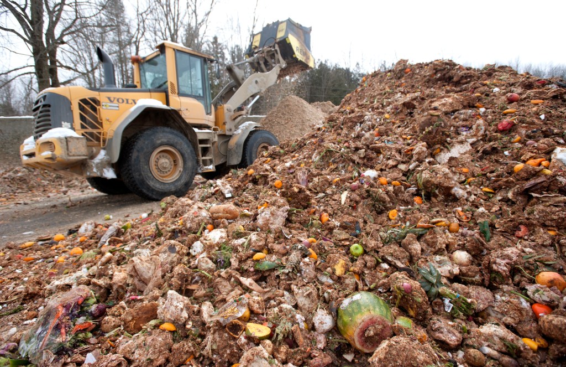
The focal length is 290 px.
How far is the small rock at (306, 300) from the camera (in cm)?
173.1
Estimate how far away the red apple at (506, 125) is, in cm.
300.0
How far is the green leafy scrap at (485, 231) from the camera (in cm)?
212.3
